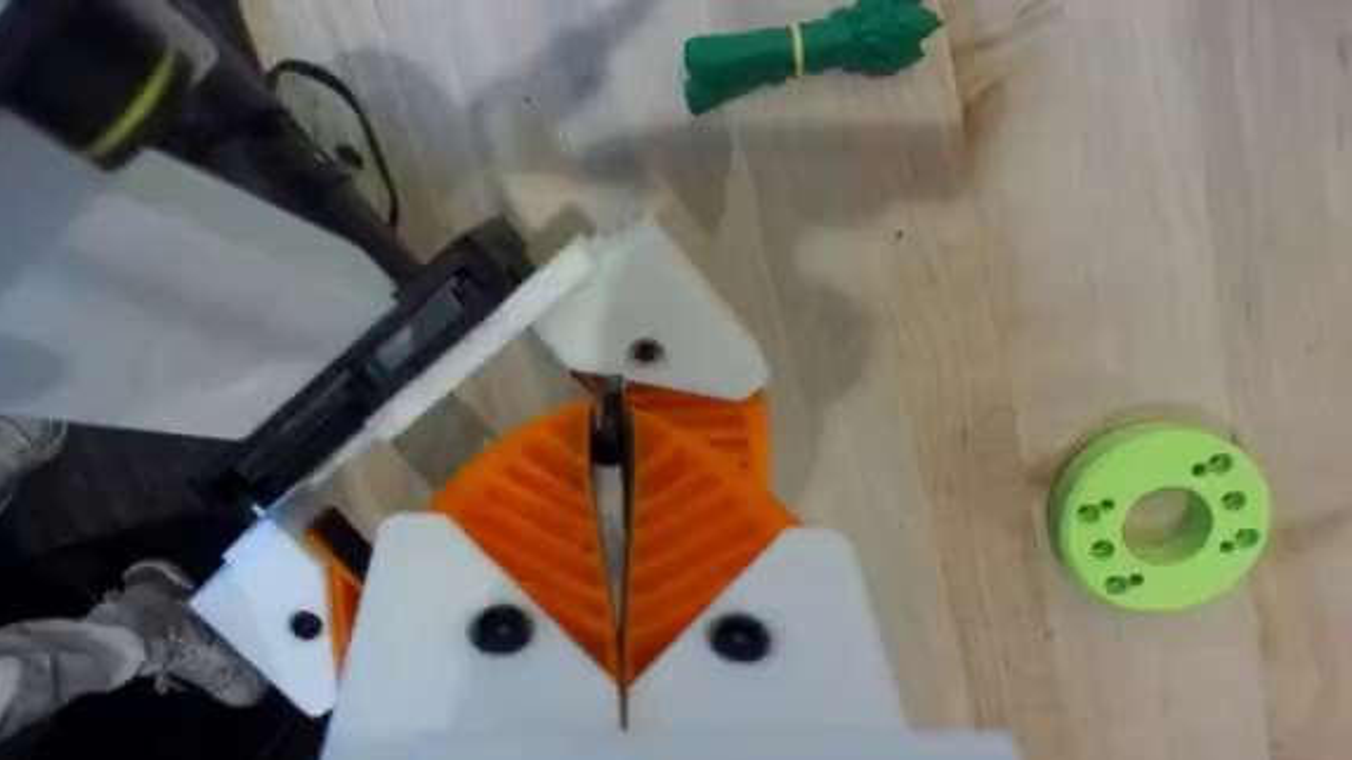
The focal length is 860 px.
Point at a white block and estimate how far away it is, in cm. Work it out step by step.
Pixel: (645, 331)
Edge pixels: (610, 376), (714, 291)
Apparent size = √((714 − 610)² + (376 − 291)²) = 134 px
Physical size ≈ 3.5 cm
Distance from the camera = focal length × physical size ÷ apparent size = 860 × 3.5 ÷ 134 = 22.5 cm
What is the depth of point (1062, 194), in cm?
37.0
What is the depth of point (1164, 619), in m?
0.419
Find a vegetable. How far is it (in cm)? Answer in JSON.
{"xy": [810, 43], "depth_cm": 34.0}
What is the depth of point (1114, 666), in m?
0.428
